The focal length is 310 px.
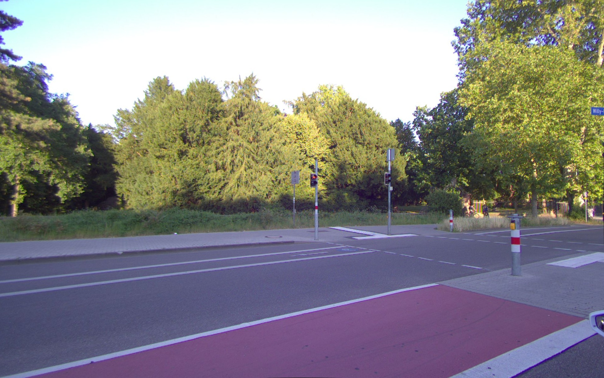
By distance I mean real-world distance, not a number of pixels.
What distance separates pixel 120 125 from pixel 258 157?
67.0 ft

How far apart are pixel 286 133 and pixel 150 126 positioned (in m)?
16.4

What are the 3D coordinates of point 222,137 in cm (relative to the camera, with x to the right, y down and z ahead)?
(-992, -623, 3760)

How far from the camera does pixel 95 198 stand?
6904 centimetres

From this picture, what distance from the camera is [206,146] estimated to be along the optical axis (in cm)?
3548

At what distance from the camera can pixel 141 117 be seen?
36903mm

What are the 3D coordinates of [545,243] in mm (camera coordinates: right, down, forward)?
(9039, 1899, 11625)

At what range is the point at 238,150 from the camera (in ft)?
113

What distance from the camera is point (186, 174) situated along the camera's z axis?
101 ft

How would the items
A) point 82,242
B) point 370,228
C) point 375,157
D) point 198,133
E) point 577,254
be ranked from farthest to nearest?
point 375,157
point 198,133
point 370,228
point 82,242
point 577,254

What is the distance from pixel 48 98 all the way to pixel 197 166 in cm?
1975

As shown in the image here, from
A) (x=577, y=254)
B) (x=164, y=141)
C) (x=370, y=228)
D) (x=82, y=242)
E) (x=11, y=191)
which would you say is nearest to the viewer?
(x=577, y=254)

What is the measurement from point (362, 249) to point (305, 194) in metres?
23.9

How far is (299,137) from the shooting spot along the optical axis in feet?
134

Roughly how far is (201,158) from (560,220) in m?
34.4

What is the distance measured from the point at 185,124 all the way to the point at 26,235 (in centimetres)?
2219

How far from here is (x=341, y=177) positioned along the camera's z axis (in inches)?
1516

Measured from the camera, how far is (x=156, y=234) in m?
13.7

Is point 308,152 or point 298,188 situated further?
point 308,152

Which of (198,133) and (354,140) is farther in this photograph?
(354,140)

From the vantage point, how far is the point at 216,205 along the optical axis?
119 ft

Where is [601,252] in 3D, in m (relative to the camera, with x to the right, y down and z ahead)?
(8.86, 1.76, 9.24)
